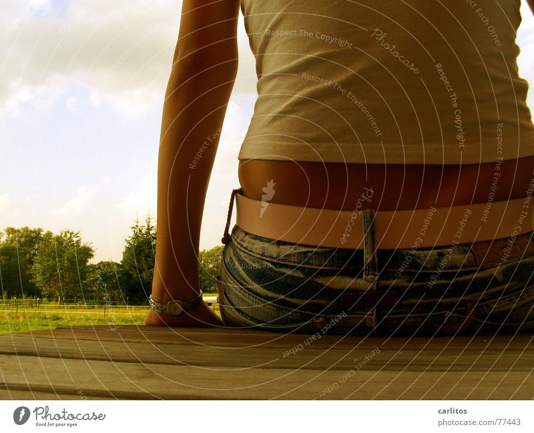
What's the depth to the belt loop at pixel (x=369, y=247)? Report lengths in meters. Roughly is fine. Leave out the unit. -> 0.75
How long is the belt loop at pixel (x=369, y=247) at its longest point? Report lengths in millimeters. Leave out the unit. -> 75
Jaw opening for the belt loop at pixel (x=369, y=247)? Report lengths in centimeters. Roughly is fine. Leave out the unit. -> 1
